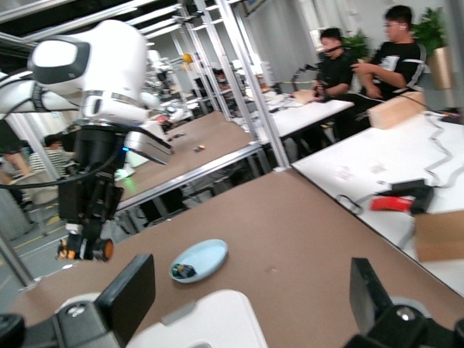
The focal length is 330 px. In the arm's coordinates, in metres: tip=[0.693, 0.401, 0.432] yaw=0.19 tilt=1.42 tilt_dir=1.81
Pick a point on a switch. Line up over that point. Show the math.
Switch: pixel (87, 251)
Going straight down, the gripper lands: below the picture
Error right in the picture ≈ -0.302 m
Error up in the picture ≈ 0.274 m
Picture right, in the arm's axes = (cos(yaw), sin(yaw)) = (cos(0.19), sin(0.19)) = (0.982, 0.189)
Picture up, in the arm's axes = (-sin(yaw), cos(yaw)) = (-0.189, 0.982)
Move = error right · picture right + error up · picture up = -0.302 · (0.982, 0.189) + 0.274 · (-0.189, 0.982) = (-0.348, 0.212) m
Goal = tip + move = (0.693, 0.401) + (-0.348, 0.212) = (0.345, 0.613) m
Length of the move = √((-0.348)² + 0.212²) = 0.407 m
Lined up before moving (within 0.02 m)? 0.407 ≥ 0.02, so no
